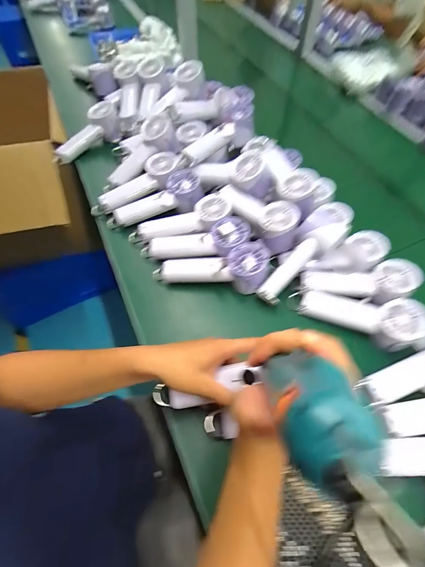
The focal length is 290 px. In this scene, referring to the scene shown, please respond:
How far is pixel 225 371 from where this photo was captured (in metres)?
0.370

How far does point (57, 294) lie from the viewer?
1.294 meters

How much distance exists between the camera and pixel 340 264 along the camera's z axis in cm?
49.1

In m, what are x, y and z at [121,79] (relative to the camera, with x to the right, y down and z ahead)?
(-0.225, -0.511, 0.744)

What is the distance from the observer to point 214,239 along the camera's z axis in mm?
509

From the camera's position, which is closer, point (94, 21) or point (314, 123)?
point (94, 21)

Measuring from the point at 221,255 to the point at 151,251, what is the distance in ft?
0.439

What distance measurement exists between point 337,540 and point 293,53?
1.479 metres

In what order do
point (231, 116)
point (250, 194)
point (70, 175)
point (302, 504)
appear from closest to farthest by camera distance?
point (302, 504), point (250, 194), point (231, 116), point (70, 175)

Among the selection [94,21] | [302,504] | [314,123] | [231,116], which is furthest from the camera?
[314,123]

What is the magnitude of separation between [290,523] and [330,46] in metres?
1.354

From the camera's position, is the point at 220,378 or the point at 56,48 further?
the point at 56,48

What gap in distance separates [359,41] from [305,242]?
3.572ft

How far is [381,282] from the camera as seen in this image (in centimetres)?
45.5

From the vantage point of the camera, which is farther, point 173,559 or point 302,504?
point 173,559

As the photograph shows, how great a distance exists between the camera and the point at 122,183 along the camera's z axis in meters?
0.612

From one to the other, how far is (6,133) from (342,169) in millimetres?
1486

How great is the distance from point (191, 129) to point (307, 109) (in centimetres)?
97.6

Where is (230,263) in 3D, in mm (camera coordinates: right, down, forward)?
(30, -33, 476)

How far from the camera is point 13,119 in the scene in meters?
0.986

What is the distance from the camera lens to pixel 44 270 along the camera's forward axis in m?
1.266

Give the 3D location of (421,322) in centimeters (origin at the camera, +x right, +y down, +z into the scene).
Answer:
(30.2, 5.7, 39.6)

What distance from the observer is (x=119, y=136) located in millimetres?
700
